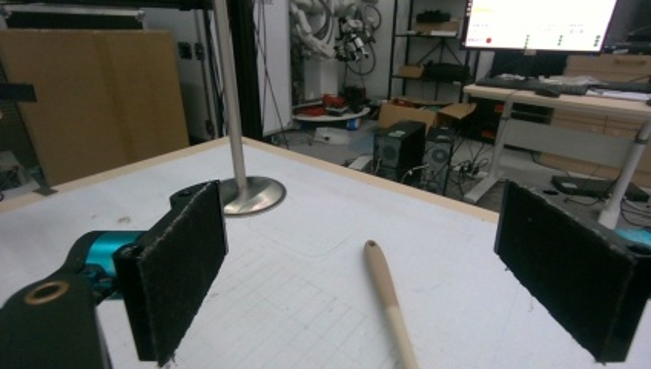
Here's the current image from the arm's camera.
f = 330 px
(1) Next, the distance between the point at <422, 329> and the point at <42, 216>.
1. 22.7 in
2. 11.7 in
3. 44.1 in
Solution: 1
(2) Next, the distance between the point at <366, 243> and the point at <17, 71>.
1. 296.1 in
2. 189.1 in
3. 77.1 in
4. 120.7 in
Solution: 3
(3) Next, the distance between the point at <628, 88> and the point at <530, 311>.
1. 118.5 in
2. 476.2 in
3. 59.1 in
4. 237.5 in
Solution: 3
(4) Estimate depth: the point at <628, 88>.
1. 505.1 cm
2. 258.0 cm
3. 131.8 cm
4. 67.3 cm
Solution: 3
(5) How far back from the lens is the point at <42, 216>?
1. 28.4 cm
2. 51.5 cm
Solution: 2
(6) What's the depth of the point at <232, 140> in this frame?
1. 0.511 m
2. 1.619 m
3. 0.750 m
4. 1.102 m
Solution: 1
